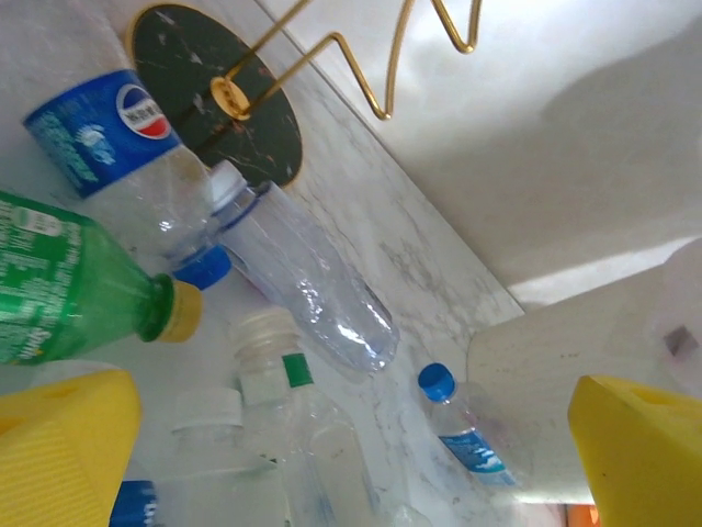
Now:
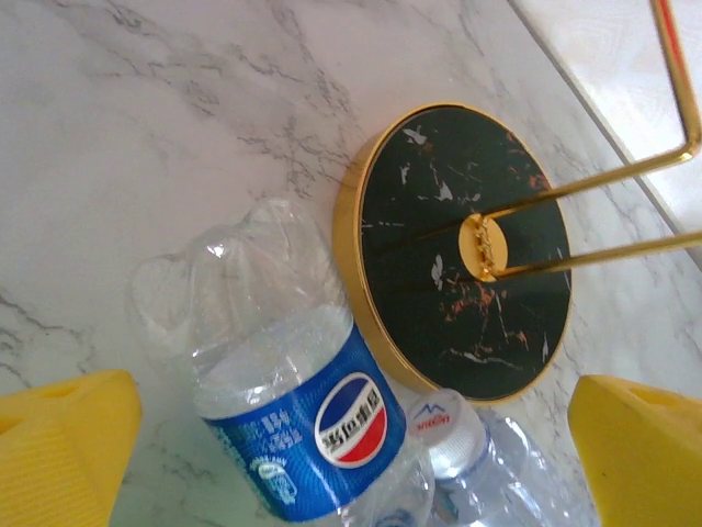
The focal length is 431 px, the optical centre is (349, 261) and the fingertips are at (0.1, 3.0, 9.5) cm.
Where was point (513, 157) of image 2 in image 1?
[244, 52]
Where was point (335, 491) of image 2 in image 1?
[141, 151]
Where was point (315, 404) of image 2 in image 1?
[114, 89]
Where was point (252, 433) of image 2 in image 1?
[75, 106]
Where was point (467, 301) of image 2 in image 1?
[225, 127]
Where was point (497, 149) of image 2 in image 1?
[231, 44]
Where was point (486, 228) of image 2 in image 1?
[230, 87]
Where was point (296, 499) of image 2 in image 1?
[115, 158]
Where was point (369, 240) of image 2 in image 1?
[143, 70]
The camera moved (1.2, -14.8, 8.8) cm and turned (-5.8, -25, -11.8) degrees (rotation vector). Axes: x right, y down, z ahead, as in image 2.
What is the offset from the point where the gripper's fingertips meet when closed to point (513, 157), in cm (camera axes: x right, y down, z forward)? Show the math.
Same point in image 1: (244, 52)
Lens distortion: small
Without the rotation = (244, 52) rotated by (5.8, 25, 11.8) degrees = (487, -7)
Shift in y = -7 - 157 = -164 px
Pixels from centre = -7 - 261 = -268 px
Depth = (focal length * move down - pixels from centre * move ahead) / shift = (431 * (-14.8) - (-268) * 8.8) / (-164) = (-6378.8 - (-2358.4)) / (-164) = -4020.4 / (-164) = 24.5 cm
Right of the camera = (x - centre x) * depth / focal length = (513 - 349) * 24.5 / 431 = 9.3 cm
Down from the camera = (y - centre y) * depth / focal length = (157 - 261) * 24.5 / 431 = -5.9 cm
From the fingertips = (right, down, depth) - fingertips = (9.3, -5.9, 24.5) - (0.1, 3.0, 9.5) = (9.2, -8.9, 15.0) cm
Between the fingers? no
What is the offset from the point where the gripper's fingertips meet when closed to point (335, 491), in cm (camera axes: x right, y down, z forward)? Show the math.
Same point in image 1: (141, 151)
Lens distortion: small
Without the rotation = (141, 151) rotated by (5.8, 25, 11.8) degrees = (368, 96)
Shift in y = 96 - 491 = -395 px
Pixels from centre = 96 - 261 = -165 px
Depth = (focal length * move down - pixels from centre * move ahead) / shift = (431 * (-14.8) - (-165) * 8.8) / (-395) = (-6378.8 - (-1452)) / (-395) = -4926.8 / (-395) = 12.5 cm
Right of the camera = (x - centre x) * depth / focal length = (335 - 349) * 12.5 / 431 = -0.4 cm
Down from the camera = (y - centre y) * depth / focal length = (491 - 261) * 12.5 / 431 = 6.7 cm
From the fingertips = (right, down, depth) - fingertips = (-0.4, 6.7, 12.5) - (0.1, 3.0, 9.5) = (-0.5, 3.7, 3.0) cm
Between the fingers? no
